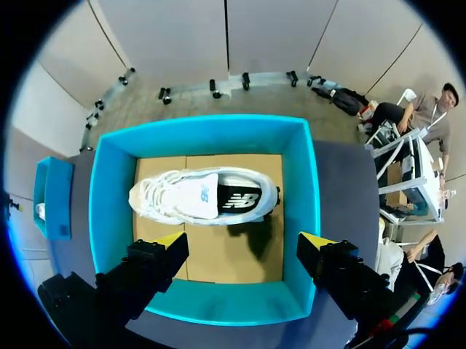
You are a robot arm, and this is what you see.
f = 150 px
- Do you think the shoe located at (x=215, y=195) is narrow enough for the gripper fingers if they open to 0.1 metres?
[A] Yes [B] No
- [A] Yes
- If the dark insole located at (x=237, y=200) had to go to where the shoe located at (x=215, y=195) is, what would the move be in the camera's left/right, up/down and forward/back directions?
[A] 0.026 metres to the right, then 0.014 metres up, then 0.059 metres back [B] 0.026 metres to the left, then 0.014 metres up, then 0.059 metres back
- [B] 0.026 metres to the left, then 0.014 metres up, then 0.059 metres back
